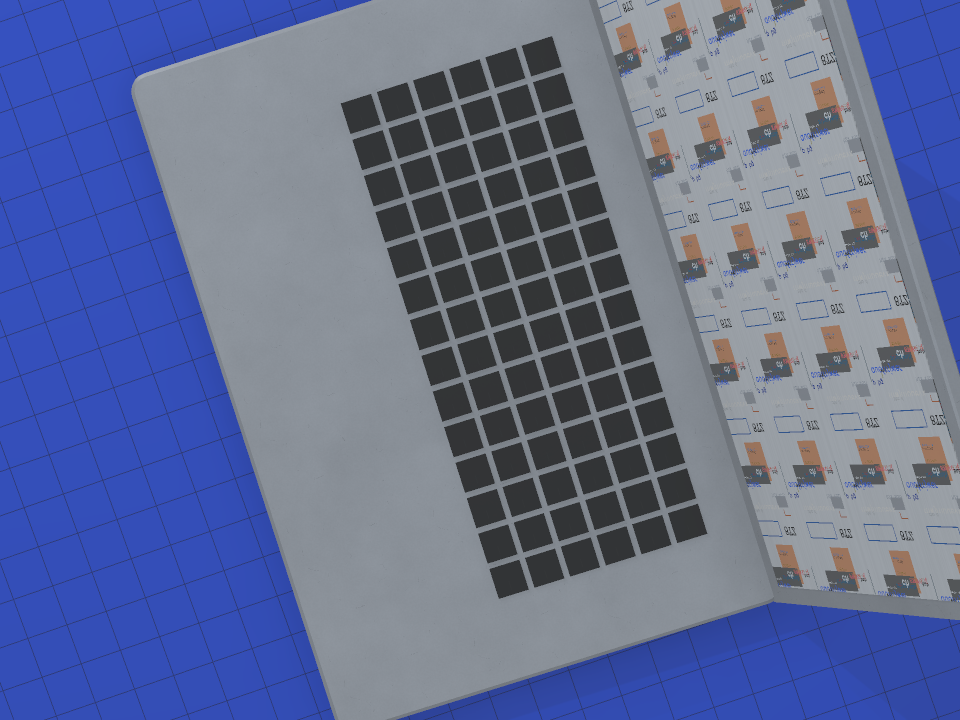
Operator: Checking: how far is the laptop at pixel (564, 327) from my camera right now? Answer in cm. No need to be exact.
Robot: 121 cm
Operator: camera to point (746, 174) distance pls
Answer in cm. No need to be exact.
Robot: 111 cm
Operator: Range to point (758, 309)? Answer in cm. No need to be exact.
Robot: 114 cm
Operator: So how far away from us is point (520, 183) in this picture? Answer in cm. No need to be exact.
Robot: 120 cm
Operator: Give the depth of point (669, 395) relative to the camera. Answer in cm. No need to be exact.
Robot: 121 cm
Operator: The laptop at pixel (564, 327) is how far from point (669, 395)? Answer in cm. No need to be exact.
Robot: 6 cm
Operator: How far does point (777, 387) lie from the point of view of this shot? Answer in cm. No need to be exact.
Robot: 115 cm
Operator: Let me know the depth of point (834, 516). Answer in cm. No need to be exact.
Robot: 113 cm
